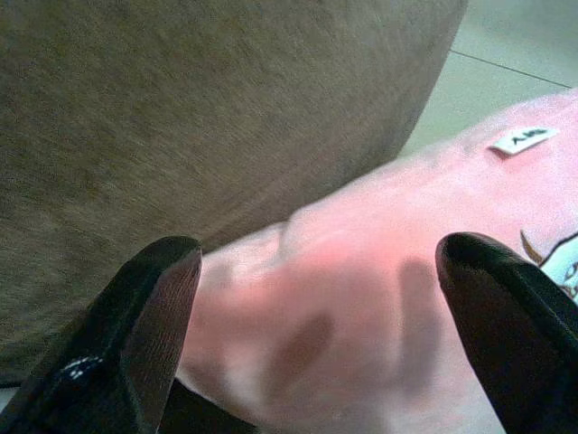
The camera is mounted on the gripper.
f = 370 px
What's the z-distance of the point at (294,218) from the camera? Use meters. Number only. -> 0.177
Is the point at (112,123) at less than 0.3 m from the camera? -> Yes
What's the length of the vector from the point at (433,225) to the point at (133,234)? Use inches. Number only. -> 5.0
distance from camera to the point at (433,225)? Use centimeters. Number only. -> 15.8
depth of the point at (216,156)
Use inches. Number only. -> 6.1
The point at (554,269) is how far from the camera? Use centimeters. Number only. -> 15.5
